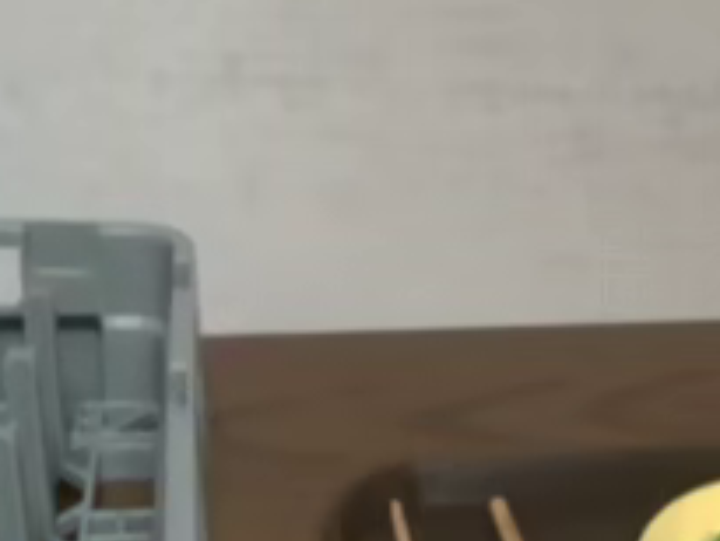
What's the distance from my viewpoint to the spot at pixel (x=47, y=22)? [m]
0.566 metres
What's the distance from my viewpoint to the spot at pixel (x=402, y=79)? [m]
0.602 metres
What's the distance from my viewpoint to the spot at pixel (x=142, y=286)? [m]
0.511 metres
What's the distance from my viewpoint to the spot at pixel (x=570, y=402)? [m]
0.589 metres
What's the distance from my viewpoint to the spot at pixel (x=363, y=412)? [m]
0.569 metres
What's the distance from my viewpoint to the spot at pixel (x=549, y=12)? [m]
0.601 metres
